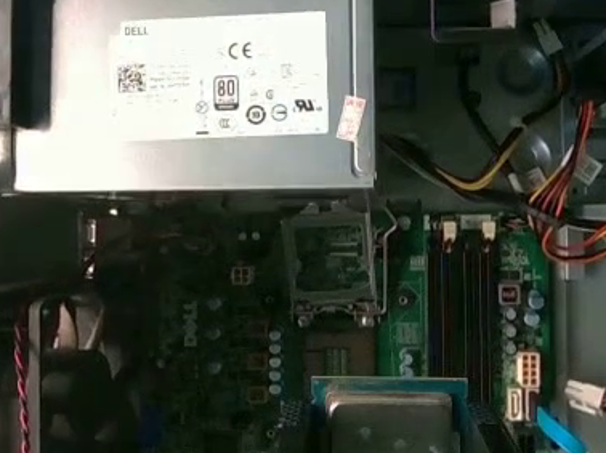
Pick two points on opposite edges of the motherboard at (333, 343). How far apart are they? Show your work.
True size ≈ 22.5 cm
Edge pixels: (154, 359), (552, 324)
Apparent size = √((552 - 154)² + (359 - 324)²) = 400 px
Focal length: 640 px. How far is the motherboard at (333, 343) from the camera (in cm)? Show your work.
Distance from the camera = focal length · true size / apparent size = 640 · 22.5 / 400 = 36.0 cm
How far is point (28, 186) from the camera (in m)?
0.225
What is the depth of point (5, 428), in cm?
22.3
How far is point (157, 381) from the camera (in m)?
0.360
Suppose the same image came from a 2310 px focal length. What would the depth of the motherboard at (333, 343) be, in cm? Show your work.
Distance from the camera = focal length · true size / apparent size = 2310 · 22.5 / 400 = 129.9 cm
